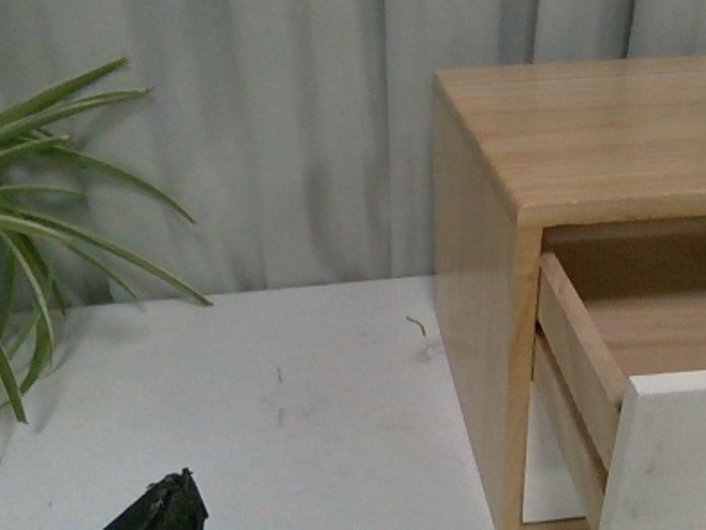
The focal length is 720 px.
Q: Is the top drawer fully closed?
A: No, it's open.
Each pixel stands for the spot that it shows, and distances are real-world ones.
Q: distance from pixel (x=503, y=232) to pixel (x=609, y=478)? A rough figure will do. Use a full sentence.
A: distance from pixel (x=503, y=232) to pixel (x=609, y=478) is roughly 0.13 meters
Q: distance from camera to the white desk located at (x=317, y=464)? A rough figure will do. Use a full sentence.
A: From the viewpoint of this photo, the white desk located at (x=317, y=464) is 0.46 meters away.
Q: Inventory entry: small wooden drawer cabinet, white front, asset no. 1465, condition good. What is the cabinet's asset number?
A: 1465
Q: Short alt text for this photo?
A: Open wooden drawer unit beside a leafy plant
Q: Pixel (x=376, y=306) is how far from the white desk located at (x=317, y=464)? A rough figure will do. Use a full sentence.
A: The estimated distance from pixel (x=376, y=306) to the white desk located at (x=317, y=464) is 0.20 meters.
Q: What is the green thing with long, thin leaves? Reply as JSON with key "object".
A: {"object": "plant"}
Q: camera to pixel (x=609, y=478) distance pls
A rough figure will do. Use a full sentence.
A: The depth of pixel (x=609, y=478) is 0.23 meters.
